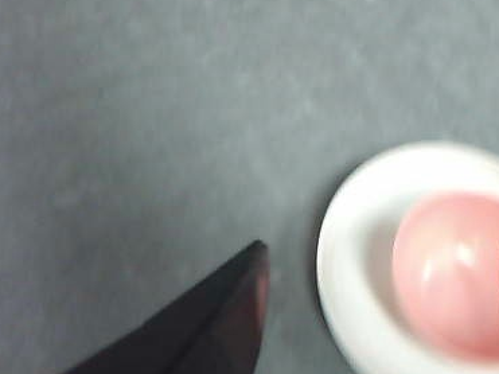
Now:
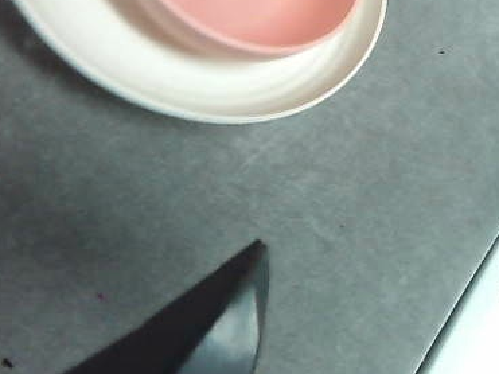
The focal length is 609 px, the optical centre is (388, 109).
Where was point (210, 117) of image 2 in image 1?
out of view
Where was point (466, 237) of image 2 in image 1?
out of view
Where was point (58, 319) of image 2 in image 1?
out of view
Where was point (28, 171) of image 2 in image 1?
out of view
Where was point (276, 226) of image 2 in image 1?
out of view
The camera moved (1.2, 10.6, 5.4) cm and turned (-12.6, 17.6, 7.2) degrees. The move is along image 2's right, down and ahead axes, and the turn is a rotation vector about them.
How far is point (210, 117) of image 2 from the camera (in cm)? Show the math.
In image 1: out of view, so can't triangulate
Depth ~ 31.9 cm
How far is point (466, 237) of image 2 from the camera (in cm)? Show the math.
In image 1: out of view, so can't triangulate
Depth ~ 38.7 cm
